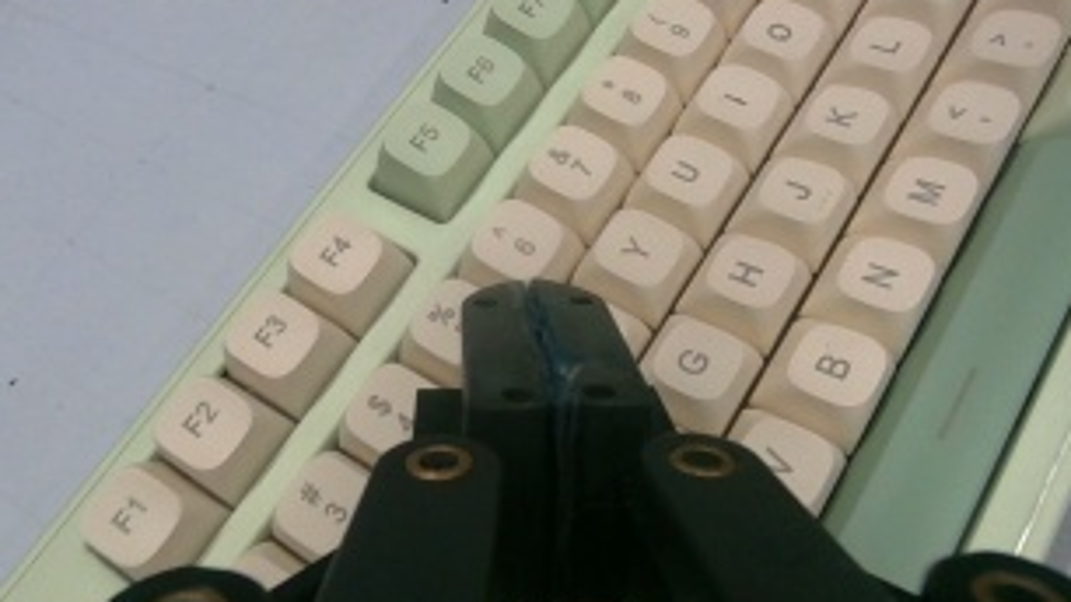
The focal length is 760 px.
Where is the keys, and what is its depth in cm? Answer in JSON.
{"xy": [698, 351], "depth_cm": 12.4}
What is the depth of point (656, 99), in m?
0.143
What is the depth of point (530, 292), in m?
0.113
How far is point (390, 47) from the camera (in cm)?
21.3
